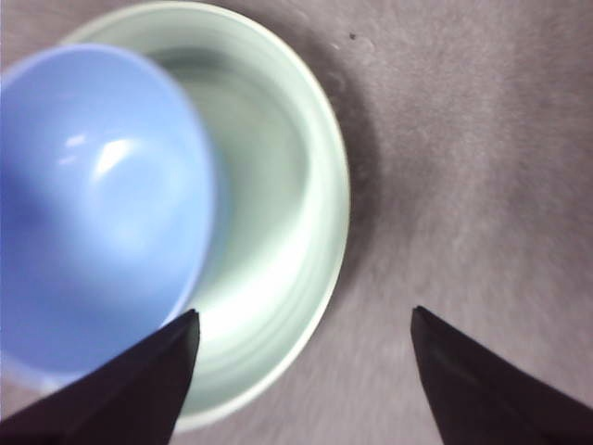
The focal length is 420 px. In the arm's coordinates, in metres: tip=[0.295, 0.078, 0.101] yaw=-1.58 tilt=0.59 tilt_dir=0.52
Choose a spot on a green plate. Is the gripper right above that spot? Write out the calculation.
Green plate: pixel (260, 298)
Where the gripper would land: (357, 306)
Gap right in the image ≈ -0.045 m
Gap up in the image ≈ 0.003 m
Image right, in the arm's axes = (cos(yaw), sin(yaw)) = (cos(-1.58), sin(-1.58)) = (-0.009, -1.000)
Image up, in the arm's axes = (-sin(yaw), cos(yaw)) = (1.000, -0.009)
Move = gap right * image right + gap up * image up = -0.045 * (-0.009, -1.000) + 0.003 * (1.000, -0.009) = (0.003, 0.045) m
New position = tip + move = (0.295, 0.078) + (0.003, 0.045) = (0.298, 0.123) m
Distance to move = sqrt(0.003^2 + 0.045^2) = 0.045 m
Lined up (within 0.02 m)? 0.045 >= 0.02, so no
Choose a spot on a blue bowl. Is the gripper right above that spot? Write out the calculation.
Blue bowl: pixel (109, 189)
Where the gripper would land: (357, 306)
Gap right in the image ≈ -0.134 m
Gap up in the image ≈ 0.060 m
Image right, in the arm's axes = (cos(yaw), sin(yaw)) = (cos(-1.58), sin(-1.58)) = (-0.009, -1.000)
Image up, in the arm's axes = (-sin(yaw), cos(yaw)) = (1.000, -0.009)
Move = gap right * image right + gap up * image up = -0.134 * (-0.009, -1.000) + 0.060 * (1.000, -0.009) = (0.061, 0.133) m
New position = tip + move = (0.295, 0.078) + (0.061, 0.133) = (0.356, 0.211) m
Distance to move = sqrt(0.061^2 + 0.133^2) = 0.146 m
Lined up (within 0.02 m)? 0.146 >= 0.02, so no
